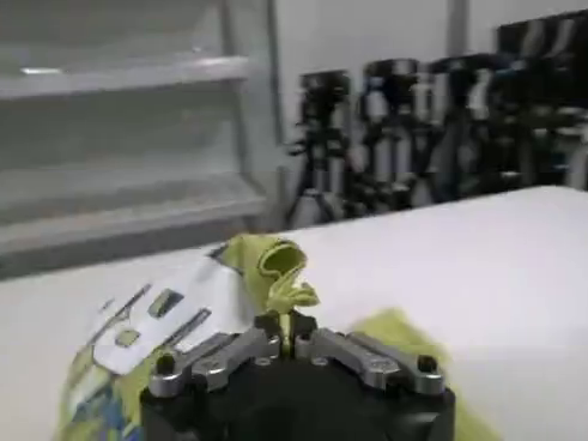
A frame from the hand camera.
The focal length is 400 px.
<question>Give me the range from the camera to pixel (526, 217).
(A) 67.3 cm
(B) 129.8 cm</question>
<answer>A</answer>
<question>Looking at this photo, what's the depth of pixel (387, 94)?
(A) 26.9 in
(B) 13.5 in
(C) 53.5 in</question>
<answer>C</answer>
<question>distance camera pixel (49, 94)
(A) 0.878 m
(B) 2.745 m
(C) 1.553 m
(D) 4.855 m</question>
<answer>A</answer>
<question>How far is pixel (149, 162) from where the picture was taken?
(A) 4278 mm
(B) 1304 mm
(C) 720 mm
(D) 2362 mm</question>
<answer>B</answer>
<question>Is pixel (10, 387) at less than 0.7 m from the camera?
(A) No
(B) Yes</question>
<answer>B</answer>
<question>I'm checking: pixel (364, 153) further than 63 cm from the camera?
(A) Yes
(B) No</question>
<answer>A</answer>
